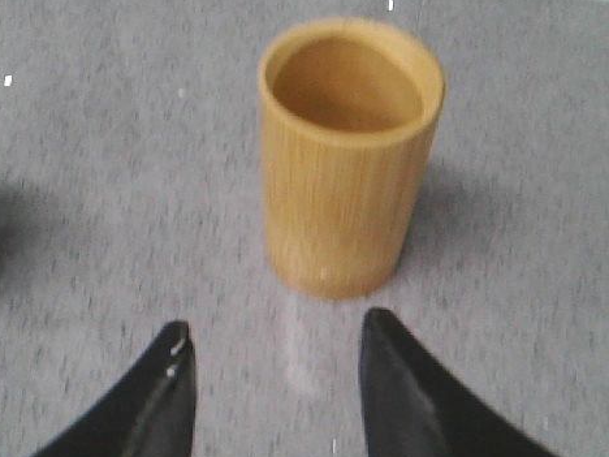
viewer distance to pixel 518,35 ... 49.7 cm.
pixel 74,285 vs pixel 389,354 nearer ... Pixel 389,354.
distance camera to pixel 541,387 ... 32.5 cm.
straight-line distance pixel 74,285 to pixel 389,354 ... 28.1 cm.
